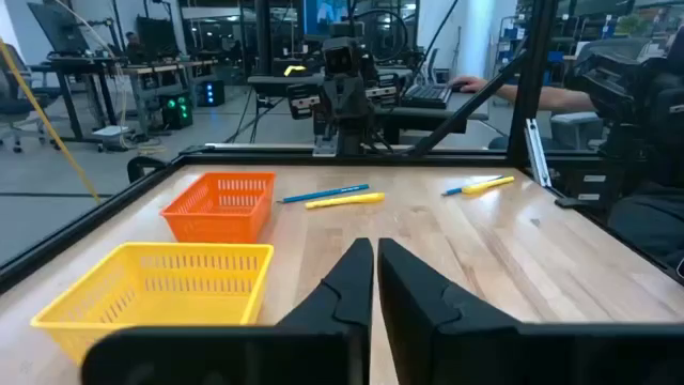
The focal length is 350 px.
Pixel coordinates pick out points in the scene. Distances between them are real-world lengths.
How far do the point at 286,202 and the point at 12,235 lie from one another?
8.174 ft

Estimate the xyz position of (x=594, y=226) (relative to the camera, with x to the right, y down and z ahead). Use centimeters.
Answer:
(36.3, 4.5, 49.7)

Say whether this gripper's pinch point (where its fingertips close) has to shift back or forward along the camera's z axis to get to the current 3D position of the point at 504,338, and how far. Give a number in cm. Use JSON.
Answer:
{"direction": "back", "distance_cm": 7.1}

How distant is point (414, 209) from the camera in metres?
0.550

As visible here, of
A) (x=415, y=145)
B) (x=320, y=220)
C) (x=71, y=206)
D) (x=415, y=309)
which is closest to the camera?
(x=415, y=309)

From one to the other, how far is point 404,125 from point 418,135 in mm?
64

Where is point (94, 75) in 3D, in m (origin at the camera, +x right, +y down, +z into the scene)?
(-2.969, -1.423, 4.057)

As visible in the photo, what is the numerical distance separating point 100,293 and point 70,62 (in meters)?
4.302

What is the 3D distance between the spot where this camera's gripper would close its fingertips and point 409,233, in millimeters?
380

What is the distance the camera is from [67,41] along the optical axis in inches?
135.03

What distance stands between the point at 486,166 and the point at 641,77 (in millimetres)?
313

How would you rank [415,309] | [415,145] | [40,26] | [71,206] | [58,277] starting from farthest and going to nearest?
1. [40,26]
2. [71,206]
3. [415,145]
4. [58,277]
5. [415,309]

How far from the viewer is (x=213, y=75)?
5.243m

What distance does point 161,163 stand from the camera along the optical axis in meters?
0.680

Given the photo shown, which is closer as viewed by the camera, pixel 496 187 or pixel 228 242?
pixel 228 242

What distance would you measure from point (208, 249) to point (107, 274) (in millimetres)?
88

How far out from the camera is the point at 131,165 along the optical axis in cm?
67.8

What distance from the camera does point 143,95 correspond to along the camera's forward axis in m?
4.233

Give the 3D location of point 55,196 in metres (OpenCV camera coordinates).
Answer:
(-2.249, 0.007, 2.653)

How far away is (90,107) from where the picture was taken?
4.158 m

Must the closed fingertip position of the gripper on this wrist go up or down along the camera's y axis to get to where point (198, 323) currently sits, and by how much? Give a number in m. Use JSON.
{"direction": "down", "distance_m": 0.100}

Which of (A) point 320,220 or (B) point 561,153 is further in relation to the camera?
(B) point 561,153

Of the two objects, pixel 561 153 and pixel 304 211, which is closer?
pixel 304 211

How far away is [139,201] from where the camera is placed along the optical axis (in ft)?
1.879

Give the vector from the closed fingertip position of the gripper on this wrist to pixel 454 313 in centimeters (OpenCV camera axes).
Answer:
(0.9, 0.2, -4.9)

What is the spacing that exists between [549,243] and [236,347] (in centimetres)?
51.0

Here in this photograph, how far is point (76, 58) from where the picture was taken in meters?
3.463
